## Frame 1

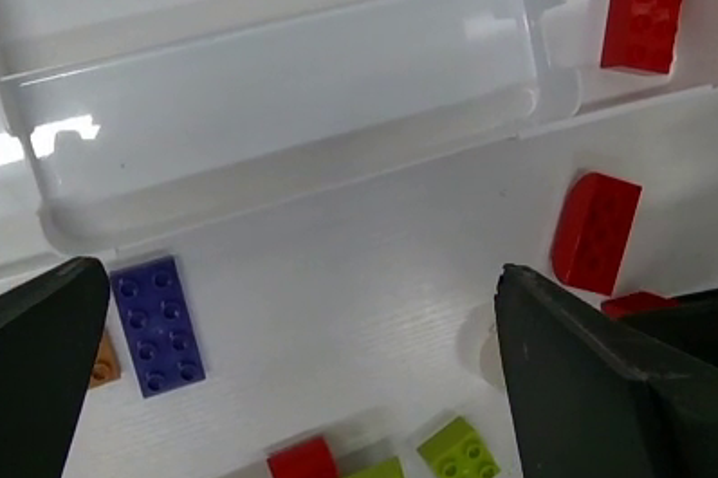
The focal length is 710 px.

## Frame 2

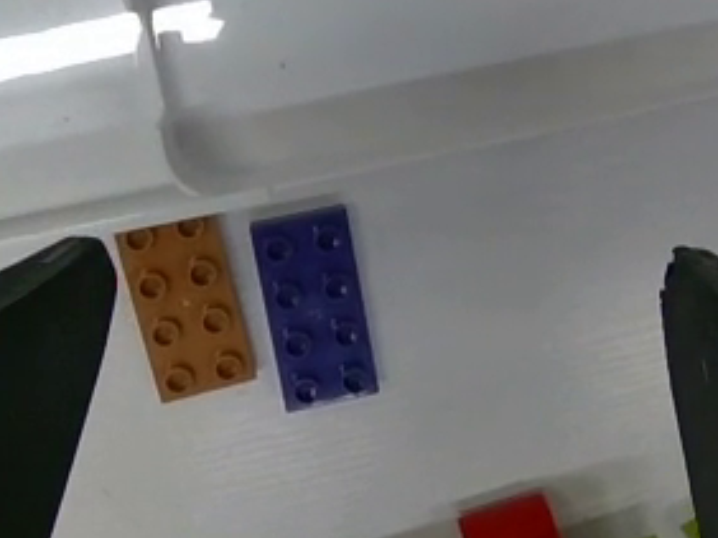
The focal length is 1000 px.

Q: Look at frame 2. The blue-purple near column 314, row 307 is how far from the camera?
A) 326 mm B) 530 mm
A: A
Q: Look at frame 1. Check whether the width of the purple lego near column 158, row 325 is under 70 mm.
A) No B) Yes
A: B
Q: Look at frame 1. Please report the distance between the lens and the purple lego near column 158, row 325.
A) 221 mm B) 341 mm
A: B
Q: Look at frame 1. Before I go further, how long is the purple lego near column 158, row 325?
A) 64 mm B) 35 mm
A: A
